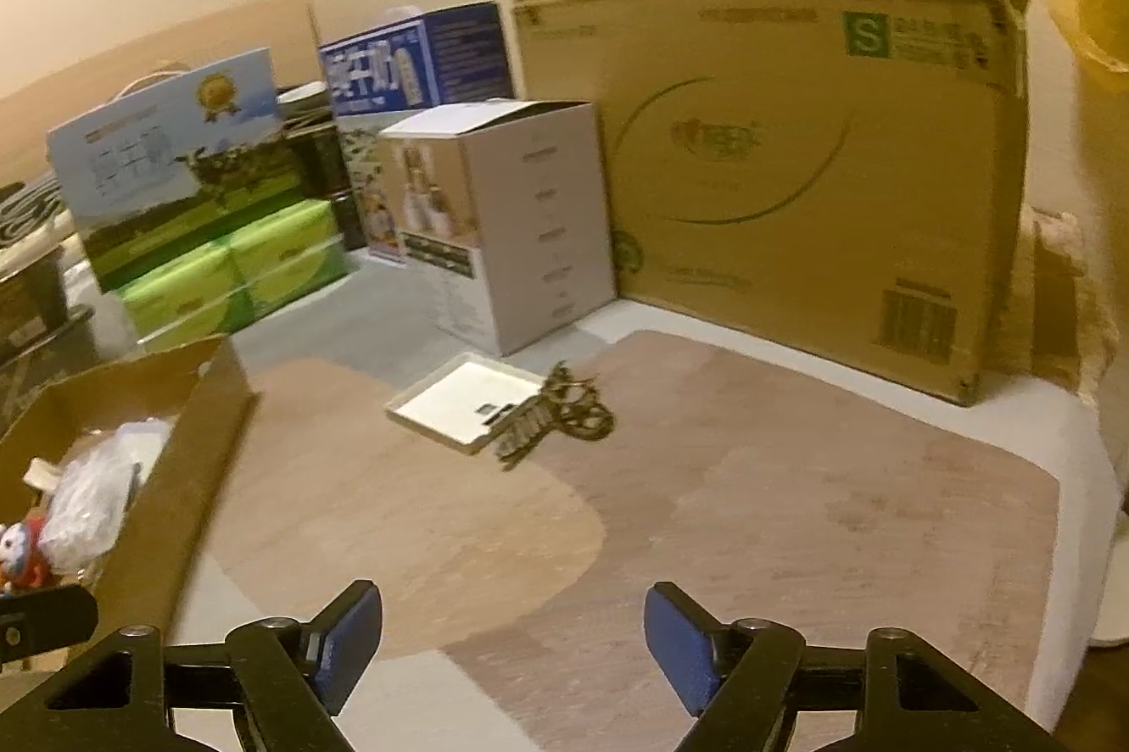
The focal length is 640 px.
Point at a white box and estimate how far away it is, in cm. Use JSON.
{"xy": [498, 186], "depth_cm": 42.8}
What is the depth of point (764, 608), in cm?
27.5
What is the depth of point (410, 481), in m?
0.39
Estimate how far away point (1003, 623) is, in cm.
22.8
